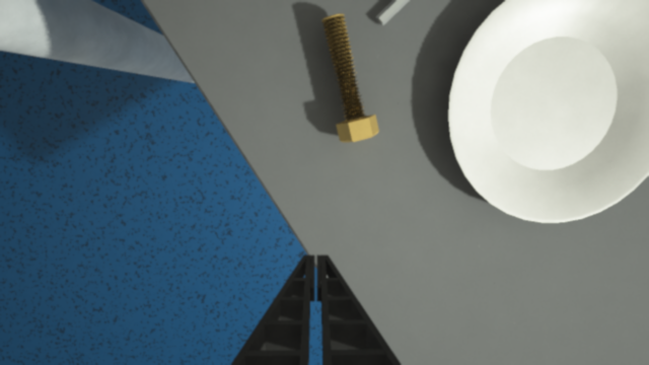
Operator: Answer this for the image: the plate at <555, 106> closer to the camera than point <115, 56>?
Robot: yes
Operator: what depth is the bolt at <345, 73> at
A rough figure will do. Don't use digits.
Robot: ten inches
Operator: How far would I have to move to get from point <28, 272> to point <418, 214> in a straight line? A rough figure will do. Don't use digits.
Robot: fifty-five inches
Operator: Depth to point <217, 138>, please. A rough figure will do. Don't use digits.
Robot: forty-six inches
